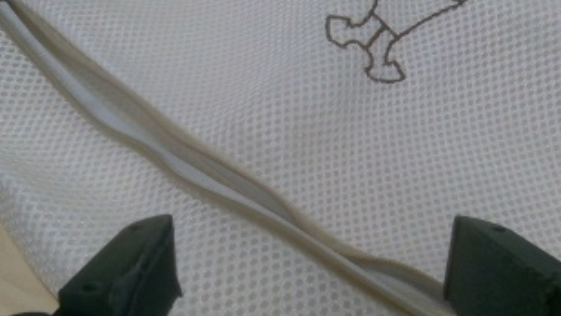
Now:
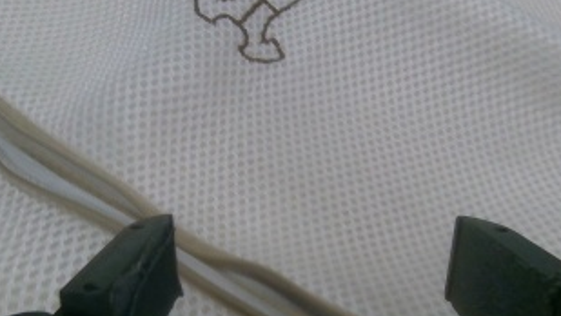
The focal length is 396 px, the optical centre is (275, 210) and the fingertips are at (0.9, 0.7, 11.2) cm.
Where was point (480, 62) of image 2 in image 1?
out of view
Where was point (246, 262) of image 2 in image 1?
[385, 261]
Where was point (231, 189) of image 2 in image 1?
[363, 197]
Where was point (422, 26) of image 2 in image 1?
[537, 47]
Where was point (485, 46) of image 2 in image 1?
out of view
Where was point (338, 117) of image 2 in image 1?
[455, 133]
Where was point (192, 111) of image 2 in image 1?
[326, 126]
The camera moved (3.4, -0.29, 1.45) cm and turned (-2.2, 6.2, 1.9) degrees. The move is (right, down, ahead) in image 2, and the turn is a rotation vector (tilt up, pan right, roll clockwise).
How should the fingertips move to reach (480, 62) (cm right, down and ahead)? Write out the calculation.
In image 1: out of view, so can't triangulate
Depth by eye ≈ 19.7 cm
Right of the camera = (x - centre x) · depth / focal length = (480 - 275) · 19.7 / 396 = 10.2 cm
Down from the camera = (y - centre y) · depth / focal length = (62 - 210) · 19.7 / 396 = -7.4 cm
Offset = (right, down, depth) - fingertips = (10.2, -7.4, 19.7) - (0.9, 0.7, 11.2) = (9.3, -8.1, 8.5) cm
Would closing now pinch that exact spot? no
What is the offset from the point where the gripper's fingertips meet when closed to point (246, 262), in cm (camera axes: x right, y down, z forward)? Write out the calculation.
In image 1: (385, 261)
Lens distortion: small
Without the rotation = (385, 261) rotated by (2.2, -6.2, -1.9) degrees = (341, 242)
Shift in x = 341 - 246 = 95 px
Pixels from centre = 341 - 275 = 66 px
Depth = (focal length · move right - pixels from centre · move ahead) / shift = (396 · 3.4 - 66 · 1.45) / 95 = (1346.4 - 95.7) / 95 = 1250.7 / 95 = 13.2 cm
Right of the camera = (x - centre x) · depth / focal length = (246 - 275) · 13.2 / 396 = -1.0 cm
Down from the camera = (y - centre y) · depth / focal length = (262 - 210) · 13.2 / 396 = 1.7 cm
Offset = (right, down, depth) - fingertips = (-1.0, 1.7, 13.2) - (0.9, 0.7, 11.2) = (-1.9, 1.0, 2.0) cm
Would closing now pinch that exact spot? no
